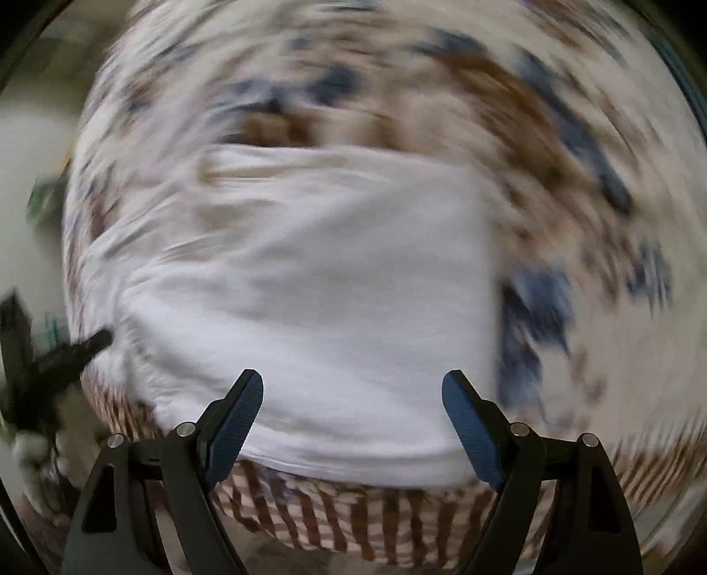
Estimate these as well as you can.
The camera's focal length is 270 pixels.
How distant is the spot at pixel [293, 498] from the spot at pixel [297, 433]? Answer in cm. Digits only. 9.4
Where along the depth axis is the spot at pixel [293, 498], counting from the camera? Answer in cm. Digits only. 22.7
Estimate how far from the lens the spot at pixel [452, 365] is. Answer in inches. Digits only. 7.5
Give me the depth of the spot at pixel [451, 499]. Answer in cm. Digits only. 19.5
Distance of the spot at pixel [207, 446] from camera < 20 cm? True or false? true
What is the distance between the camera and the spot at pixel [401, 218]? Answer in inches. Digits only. 8.0
